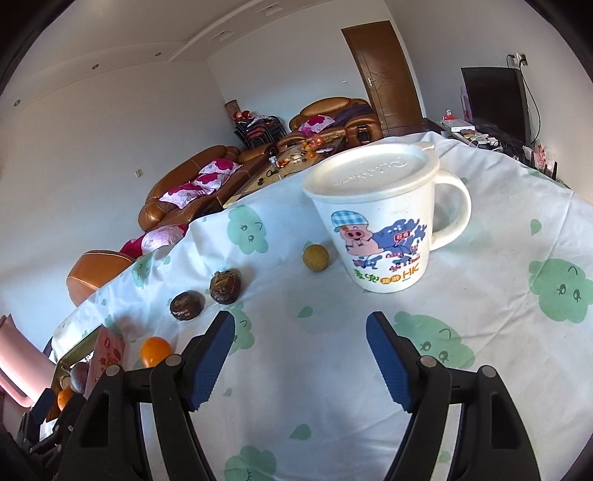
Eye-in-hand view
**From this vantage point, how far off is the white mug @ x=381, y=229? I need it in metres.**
0.13 metres.

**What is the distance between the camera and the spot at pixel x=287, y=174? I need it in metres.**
1.60 metres.

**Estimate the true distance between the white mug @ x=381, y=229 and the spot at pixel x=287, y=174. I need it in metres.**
1.58 metres.

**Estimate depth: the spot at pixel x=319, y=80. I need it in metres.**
3.14 metres.

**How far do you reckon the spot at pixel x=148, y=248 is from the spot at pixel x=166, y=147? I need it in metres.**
2.25 metres.

